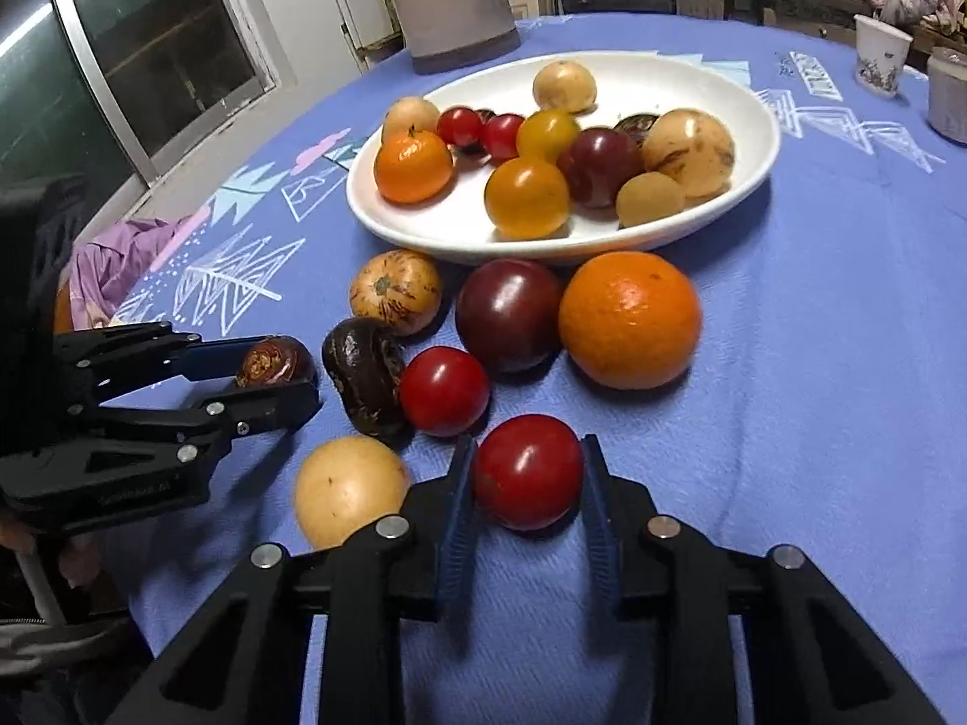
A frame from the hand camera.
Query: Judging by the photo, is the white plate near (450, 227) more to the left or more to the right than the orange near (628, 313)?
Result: Left
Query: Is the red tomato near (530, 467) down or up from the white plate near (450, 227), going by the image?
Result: Down
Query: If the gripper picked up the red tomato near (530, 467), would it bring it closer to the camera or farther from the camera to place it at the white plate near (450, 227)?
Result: Farther
